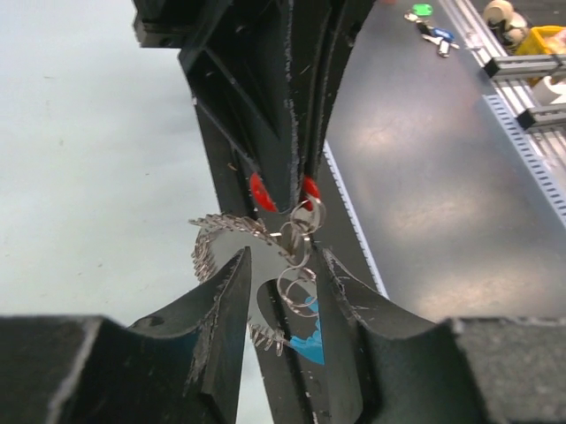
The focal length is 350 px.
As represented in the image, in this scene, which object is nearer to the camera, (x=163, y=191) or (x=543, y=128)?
(x=163, y=191)

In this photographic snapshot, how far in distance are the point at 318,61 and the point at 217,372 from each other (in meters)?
0.113

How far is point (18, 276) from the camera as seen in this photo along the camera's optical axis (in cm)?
34.1

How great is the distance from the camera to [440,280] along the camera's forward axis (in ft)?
1.413

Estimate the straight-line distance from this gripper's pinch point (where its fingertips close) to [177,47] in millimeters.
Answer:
106

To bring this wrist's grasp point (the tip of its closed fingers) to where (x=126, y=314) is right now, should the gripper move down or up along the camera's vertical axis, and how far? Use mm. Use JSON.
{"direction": "down", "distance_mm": 83}

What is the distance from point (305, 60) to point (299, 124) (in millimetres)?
24

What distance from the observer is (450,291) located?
16.80 inches

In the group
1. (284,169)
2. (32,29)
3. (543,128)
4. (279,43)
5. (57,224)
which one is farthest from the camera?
(543,128)

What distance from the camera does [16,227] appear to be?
0.360 m

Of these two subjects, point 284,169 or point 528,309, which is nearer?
point 284,169

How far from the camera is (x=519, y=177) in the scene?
0.541 metres

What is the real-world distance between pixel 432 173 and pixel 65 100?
511mm

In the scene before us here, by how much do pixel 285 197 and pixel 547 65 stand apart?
75.7cm

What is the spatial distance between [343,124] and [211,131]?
19.2 cm

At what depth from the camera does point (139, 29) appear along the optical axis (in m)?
0.145

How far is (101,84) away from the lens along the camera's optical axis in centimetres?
46.0

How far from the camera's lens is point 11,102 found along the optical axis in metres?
0.421

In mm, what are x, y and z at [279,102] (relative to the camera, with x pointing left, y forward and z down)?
(2, 138, -45)

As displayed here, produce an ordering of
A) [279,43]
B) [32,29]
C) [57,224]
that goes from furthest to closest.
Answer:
1. [32,29]
2. [57,224]
3. [279,43]

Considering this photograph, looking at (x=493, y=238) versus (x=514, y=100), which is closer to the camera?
(x=493, y=238)

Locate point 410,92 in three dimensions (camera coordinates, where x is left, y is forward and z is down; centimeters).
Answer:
(-20.8, 57.5, -20.5)

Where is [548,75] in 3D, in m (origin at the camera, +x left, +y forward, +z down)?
(-0.506, 0.659, -0.268)

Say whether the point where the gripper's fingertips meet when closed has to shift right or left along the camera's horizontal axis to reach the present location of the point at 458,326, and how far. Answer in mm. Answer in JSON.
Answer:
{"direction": "right", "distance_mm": 20}

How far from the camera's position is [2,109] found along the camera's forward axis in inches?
16.34

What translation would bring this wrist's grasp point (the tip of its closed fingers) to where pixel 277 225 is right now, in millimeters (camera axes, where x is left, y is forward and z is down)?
(9, 270, -4)

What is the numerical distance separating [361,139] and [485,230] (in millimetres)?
218
